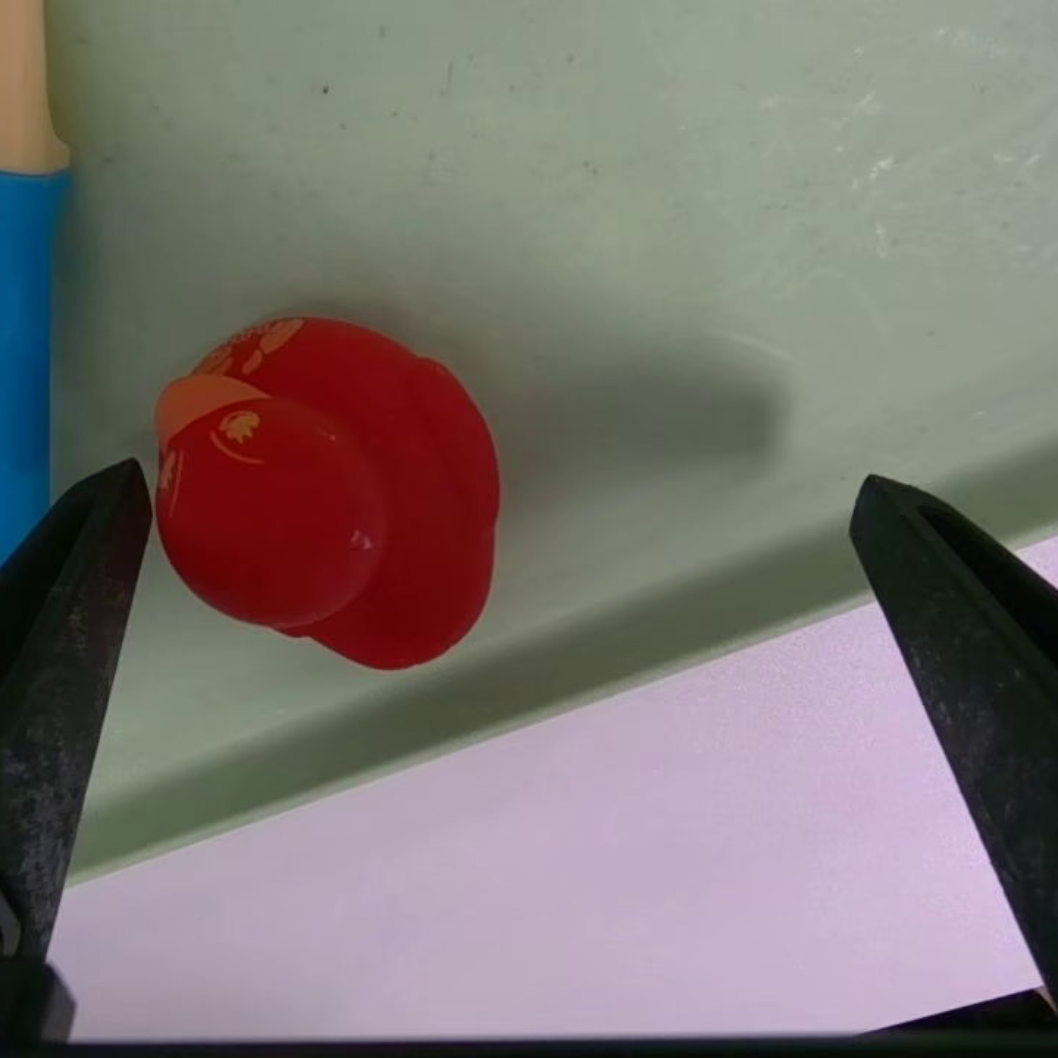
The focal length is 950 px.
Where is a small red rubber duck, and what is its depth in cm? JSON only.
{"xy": [328, 487], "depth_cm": 10.4}
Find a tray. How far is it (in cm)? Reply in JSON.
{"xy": [791, 244], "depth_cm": 12.8}
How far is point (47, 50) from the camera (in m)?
0.114
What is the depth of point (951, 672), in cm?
10.0
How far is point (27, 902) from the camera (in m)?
0.083
